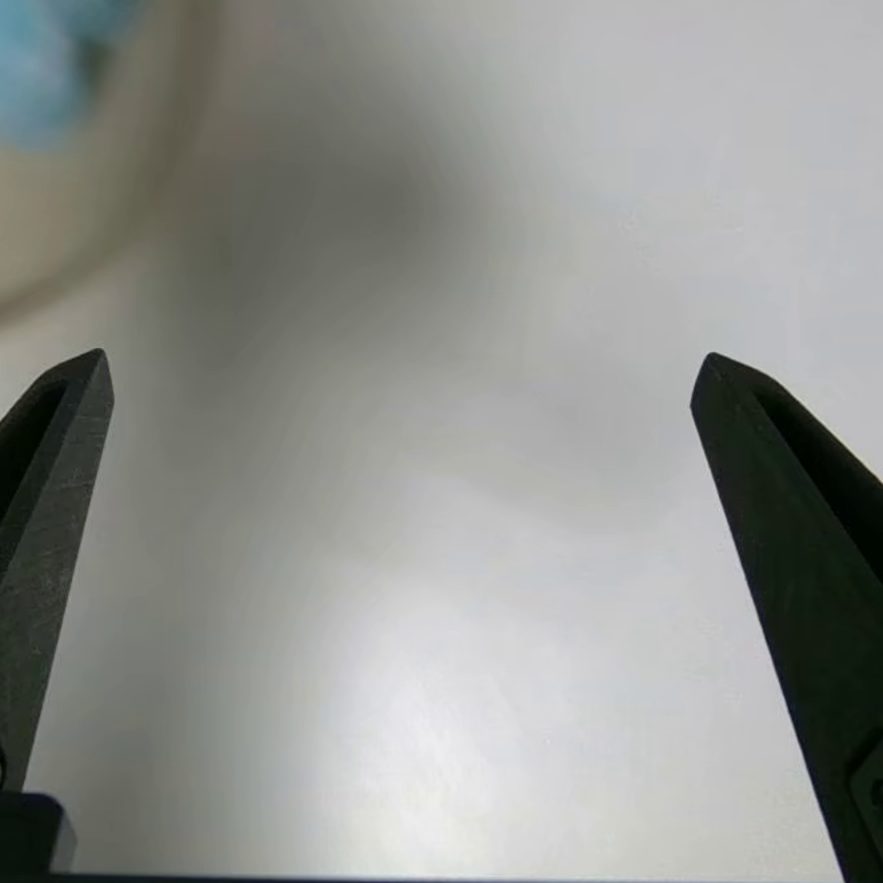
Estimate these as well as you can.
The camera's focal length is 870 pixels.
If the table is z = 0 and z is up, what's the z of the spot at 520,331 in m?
around 0.000 metres
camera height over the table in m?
around 0.295 metres
